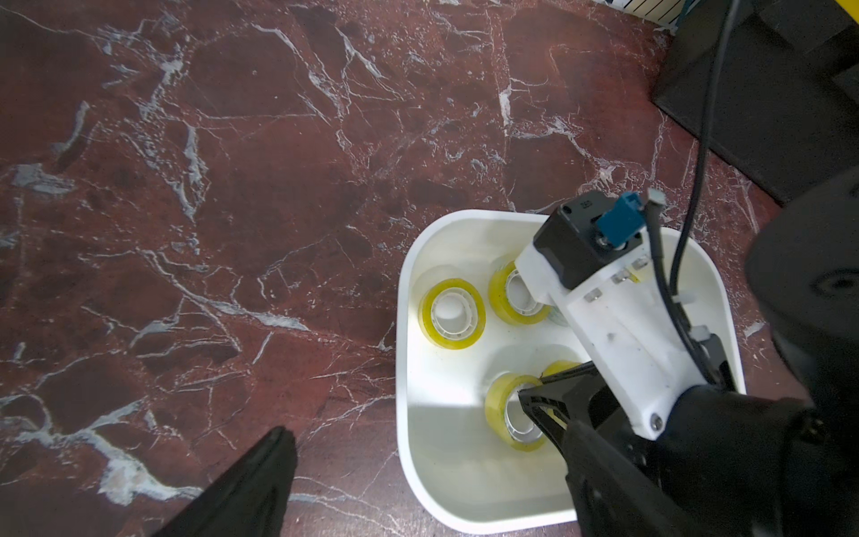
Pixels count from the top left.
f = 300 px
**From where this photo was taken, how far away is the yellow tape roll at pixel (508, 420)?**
Somewhere near 21.5 cm.

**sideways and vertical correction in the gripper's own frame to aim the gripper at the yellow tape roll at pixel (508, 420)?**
Go 5.7 cm right and 10.1 cm down.

